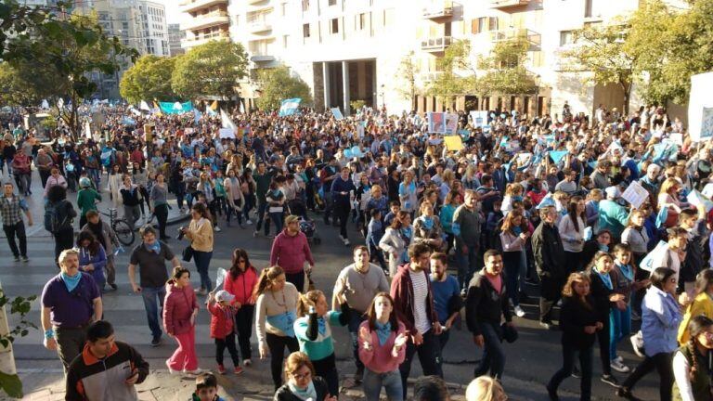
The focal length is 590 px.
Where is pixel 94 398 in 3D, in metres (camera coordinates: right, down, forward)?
(-1.92, 1.45, 4.30)

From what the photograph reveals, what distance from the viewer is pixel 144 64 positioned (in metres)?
64.9

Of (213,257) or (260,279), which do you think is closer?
(260,279)

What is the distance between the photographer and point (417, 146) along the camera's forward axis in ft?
62.3

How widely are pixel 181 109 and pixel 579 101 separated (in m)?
23.2

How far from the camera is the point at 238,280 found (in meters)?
6.41

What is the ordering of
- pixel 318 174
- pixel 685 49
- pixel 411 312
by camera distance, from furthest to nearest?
1. pixel 685 49
2. pixel 318 174
3. pixel 411 312

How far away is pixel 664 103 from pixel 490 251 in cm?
2374

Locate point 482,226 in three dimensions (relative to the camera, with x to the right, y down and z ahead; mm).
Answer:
(2042, 414, 9523)

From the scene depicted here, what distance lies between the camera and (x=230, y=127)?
21.4 metres

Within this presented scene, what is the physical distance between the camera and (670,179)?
28.1 ft

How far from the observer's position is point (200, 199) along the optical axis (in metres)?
12.0

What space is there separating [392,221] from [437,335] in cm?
306

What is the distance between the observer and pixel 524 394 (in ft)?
19.1

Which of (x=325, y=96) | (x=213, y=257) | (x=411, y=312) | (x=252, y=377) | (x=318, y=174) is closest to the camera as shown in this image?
(x=411, y=312)

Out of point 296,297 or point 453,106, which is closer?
point 296,297

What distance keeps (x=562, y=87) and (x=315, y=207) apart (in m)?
26.0

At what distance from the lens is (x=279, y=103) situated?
51.2 meters

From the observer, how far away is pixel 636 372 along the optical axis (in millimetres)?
5477

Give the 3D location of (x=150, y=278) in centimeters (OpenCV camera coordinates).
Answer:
(-251, 96, 716)

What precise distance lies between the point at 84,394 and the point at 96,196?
7537 mm

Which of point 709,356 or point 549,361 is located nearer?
point 709,356

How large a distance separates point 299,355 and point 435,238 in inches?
170
